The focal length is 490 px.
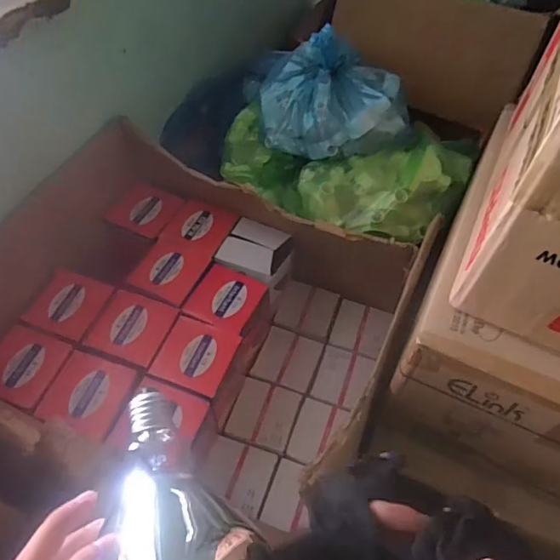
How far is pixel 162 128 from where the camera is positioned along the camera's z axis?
3.404 feet

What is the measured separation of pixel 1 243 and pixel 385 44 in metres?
0.859

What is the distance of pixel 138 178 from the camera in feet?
3.275

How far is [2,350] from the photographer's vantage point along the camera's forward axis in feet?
2.610

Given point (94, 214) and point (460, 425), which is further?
point (94, 214)

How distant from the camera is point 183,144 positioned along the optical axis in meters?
1.092

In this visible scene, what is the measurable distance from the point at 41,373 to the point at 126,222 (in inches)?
12.83

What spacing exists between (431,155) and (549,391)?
48.7 centimetres

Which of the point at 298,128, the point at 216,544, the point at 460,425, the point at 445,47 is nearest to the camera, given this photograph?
the point at 216,544

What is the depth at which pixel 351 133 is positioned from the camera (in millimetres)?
812

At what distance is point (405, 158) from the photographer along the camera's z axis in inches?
33.08

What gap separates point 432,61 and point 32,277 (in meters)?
0.899

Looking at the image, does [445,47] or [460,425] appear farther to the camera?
[445,47]

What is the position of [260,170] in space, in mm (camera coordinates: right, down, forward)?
(-37, -214, 958)

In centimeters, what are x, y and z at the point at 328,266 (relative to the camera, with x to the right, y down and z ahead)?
(11.0, -3.0, 109.8)

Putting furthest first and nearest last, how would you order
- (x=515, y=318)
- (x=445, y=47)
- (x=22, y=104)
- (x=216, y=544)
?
(x=445, y=47) → (x=22, y=104) → (x=515, y=318) → (x=216, y=544)

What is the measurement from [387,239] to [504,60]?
1.589 ft

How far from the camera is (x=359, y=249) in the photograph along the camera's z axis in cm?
105.3

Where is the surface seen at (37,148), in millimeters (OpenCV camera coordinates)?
(-397, -216, 803)

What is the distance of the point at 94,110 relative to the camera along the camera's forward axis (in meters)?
0.890

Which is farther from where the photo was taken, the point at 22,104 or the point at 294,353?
the point at 294,353

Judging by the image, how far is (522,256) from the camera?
0.458m

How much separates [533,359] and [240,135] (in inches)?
27.67
